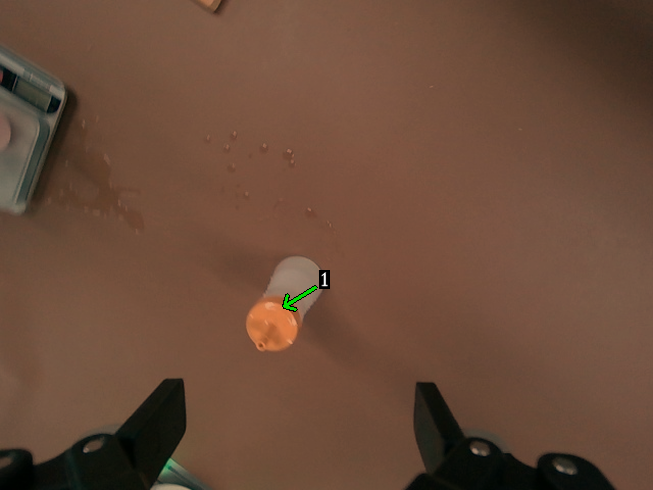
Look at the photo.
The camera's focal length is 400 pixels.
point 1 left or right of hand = left
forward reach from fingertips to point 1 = 9.2 inches
